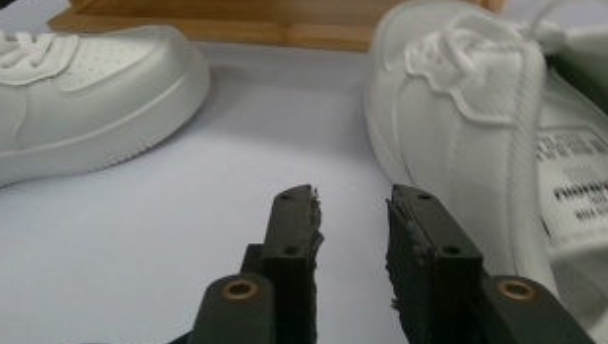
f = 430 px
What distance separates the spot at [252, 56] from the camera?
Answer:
14.4in
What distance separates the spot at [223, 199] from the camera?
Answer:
10.1in
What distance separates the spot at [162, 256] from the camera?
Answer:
9.3in
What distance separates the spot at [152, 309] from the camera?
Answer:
8.4in
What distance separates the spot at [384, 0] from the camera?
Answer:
14.8in
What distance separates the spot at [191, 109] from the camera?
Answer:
11.9in
